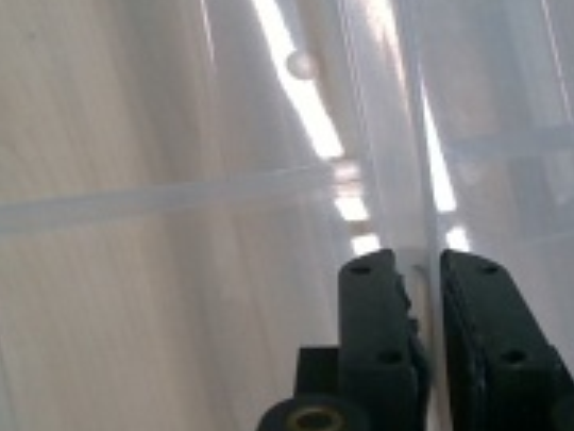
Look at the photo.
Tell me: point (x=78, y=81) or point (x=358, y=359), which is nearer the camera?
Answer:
Point (x=358, y=359) is nearer.
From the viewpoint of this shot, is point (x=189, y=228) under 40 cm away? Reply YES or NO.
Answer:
YES.
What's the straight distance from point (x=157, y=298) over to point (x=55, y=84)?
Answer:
They're about 9.1 cm apart.
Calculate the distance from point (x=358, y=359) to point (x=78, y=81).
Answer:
It's about 22.9 cm.
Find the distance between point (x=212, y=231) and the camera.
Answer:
Estimated at 28.5 cm.
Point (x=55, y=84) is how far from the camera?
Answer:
That's 27.9 cm.
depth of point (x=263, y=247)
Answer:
It's 28.9 cm away.
